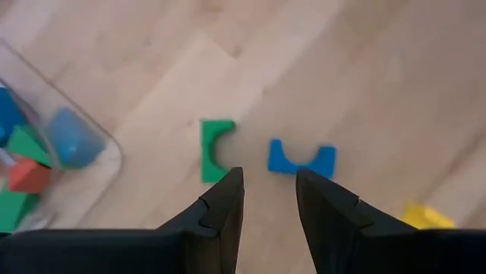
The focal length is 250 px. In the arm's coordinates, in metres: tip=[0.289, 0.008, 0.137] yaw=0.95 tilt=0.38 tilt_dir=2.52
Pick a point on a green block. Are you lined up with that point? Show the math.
Green block: pixel (215, 128)
Spot straight below the gripper: (255, 163)
Offset right in the picture ~ -0.038 m
Offset up in the picture ~ 0.034 m
Picture right, in the arm's axes = (cos(yaw), sin(yaw)) = (cos(0.95), sin(0.95)) = (0.582, 0.813)
Picture up, in the arm's axes = (-sin(yaw), cos(yaw)) = (-0.813, 0.582)
Move = offset right * picture right + offset up * picture up = -0.038 * (0.582, 0.813) + 0.034 * (-0.813, 0.582) = (-0.050, -0.011) m
Target = tip + move = (0.289, 0.008) + (-0.050, -0.011) = (0.239, -0.003) m
Distance to move = sqrt((-0.050)**2 + (-0.011)**2) = 0.051 m
Lined up (within 0.02 m)? 0.051 >= 0.02, so no
